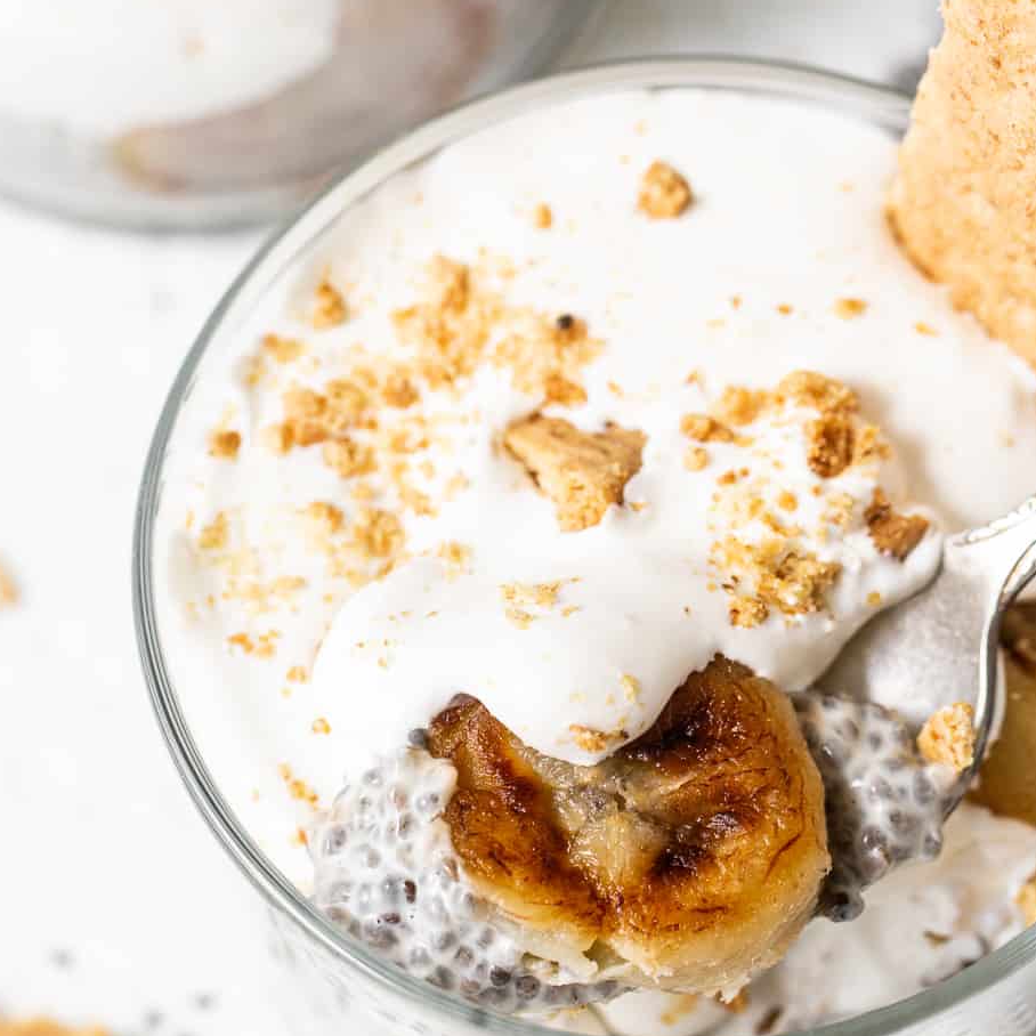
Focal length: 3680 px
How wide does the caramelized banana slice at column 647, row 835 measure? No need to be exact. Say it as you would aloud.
three centimetres

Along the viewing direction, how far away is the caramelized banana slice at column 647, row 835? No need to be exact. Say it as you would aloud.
thirty centimetres

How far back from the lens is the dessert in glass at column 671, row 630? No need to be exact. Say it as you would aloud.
thirty-one centimetres

